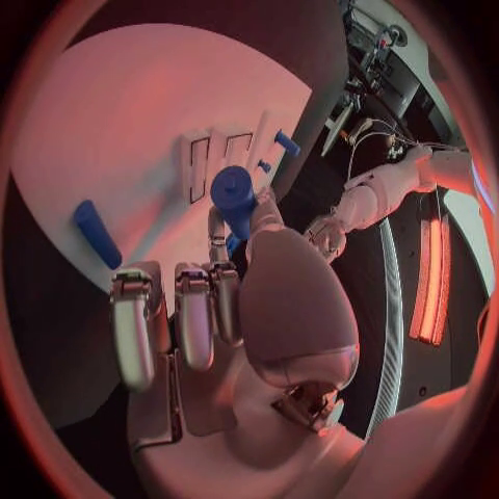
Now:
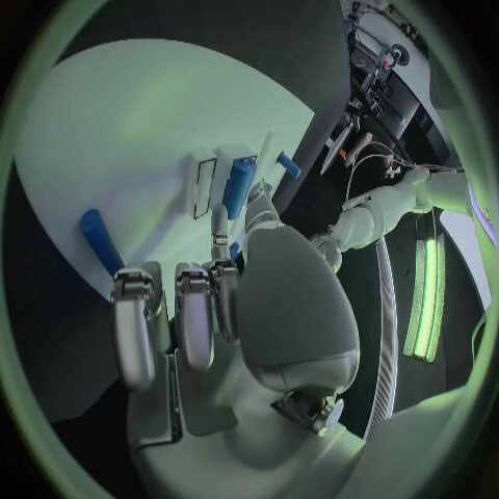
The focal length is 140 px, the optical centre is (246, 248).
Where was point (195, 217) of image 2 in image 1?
[192, 201]
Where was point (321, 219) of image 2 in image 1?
[324, 200]
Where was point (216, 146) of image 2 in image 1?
[210, 125]
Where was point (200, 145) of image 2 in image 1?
[191, 125]
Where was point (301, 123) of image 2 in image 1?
[299, 100]
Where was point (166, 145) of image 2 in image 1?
[156, 128]
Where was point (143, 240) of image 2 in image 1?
[140, 229]
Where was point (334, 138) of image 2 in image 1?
[334, 119]
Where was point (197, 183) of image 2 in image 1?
[190, 164]
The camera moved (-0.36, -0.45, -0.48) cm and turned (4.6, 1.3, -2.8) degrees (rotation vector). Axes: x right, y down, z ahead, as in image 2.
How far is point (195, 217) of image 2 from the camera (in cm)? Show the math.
Match in image 1: (192, 201)
Lens distortion: too large to triangulate
Depth by eye ≈ 14.0 cm
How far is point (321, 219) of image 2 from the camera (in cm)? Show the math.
Match in image 1: (324, 200)
Lens distortion: too large to triangulate
Depth by eye ≈ 150.1 cm
